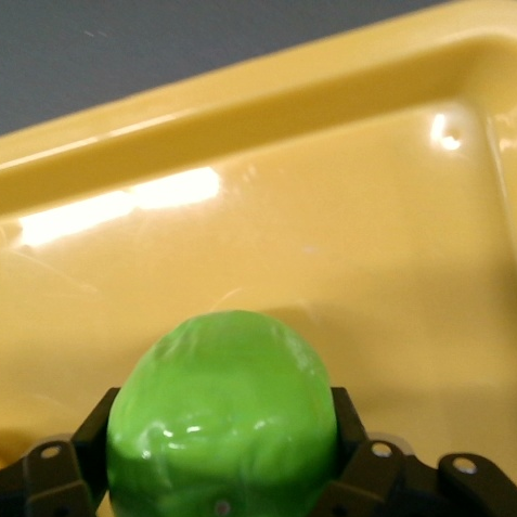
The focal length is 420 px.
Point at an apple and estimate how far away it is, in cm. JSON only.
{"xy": [223, 412], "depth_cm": 11.1}
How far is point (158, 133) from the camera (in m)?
0.16
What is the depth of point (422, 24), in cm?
13.7
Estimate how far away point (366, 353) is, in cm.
17.5
